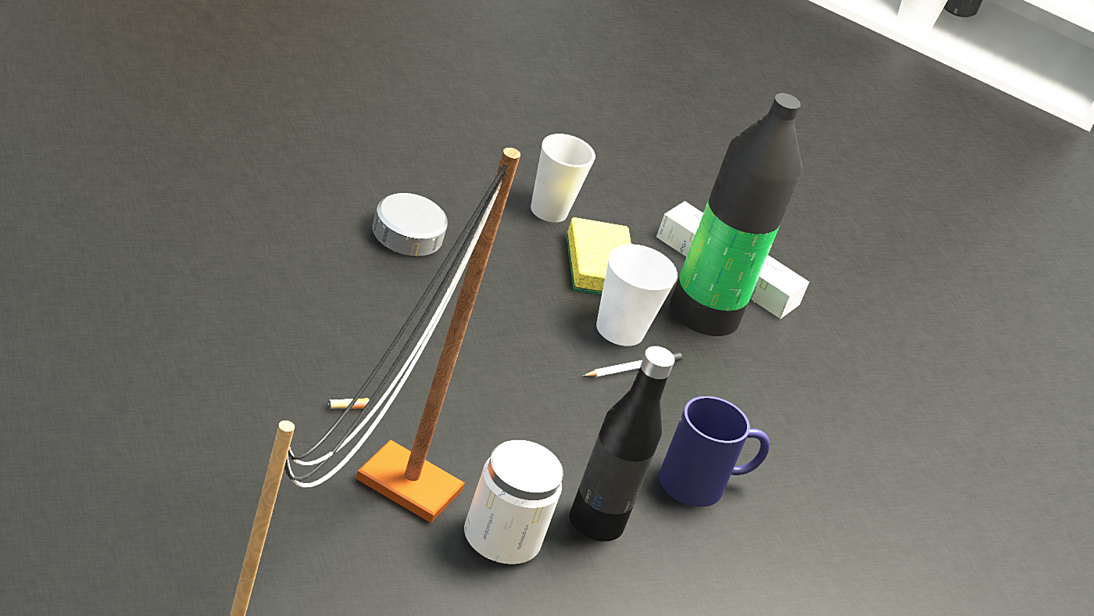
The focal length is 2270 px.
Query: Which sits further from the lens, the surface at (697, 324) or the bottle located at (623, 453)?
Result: the surface at (697, 324)
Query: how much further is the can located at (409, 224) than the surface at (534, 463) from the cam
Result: 0.4 meters
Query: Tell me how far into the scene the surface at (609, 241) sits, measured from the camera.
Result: 2.7 meters
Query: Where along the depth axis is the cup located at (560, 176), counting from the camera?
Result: 2.7 meters
